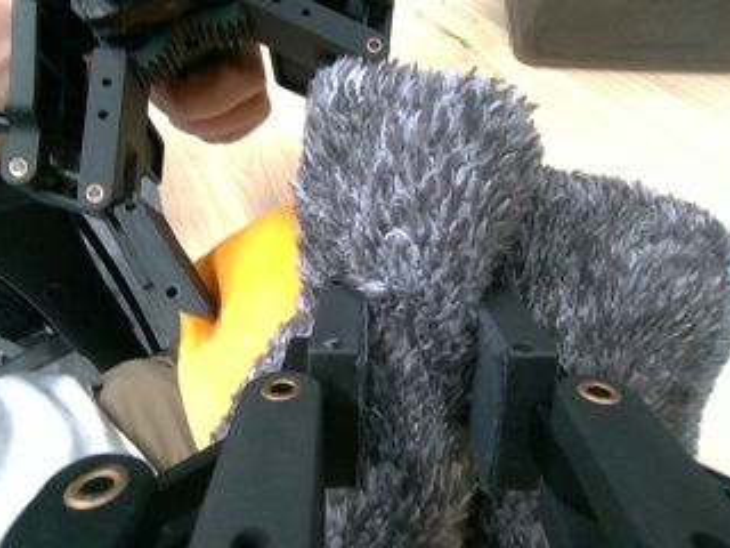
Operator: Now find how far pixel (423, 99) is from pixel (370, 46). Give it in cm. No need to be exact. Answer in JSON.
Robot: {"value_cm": 9}
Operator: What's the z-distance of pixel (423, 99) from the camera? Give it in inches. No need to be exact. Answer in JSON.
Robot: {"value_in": 3}
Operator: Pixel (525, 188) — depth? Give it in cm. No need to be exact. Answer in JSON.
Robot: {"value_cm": 8}
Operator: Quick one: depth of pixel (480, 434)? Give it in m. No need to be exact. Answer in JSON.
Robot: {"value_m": 0.08}
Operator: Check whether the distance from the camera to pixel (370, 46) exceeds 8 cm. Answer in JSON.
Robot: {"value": true}
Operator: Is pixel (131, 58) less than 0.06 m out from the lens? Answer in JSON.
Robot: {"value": false}
